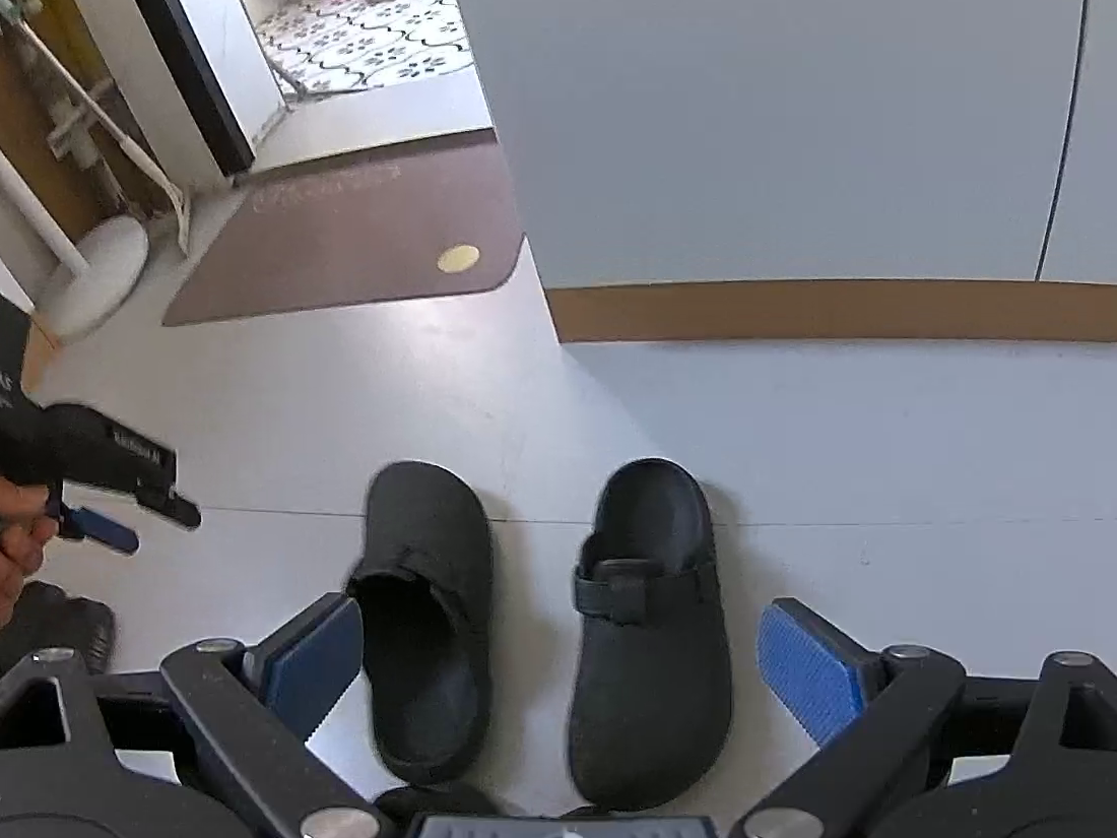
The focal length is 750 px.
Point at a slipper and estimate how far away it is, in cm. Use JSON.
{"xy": [651, 716], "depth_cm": 48.5}
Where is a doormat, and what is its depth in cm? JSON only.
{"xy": [424, 216], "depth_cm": 106.1}
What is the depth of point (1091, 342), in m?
0.667
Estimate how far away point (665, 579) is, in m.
0.519
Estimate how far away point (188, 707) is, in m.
0.076
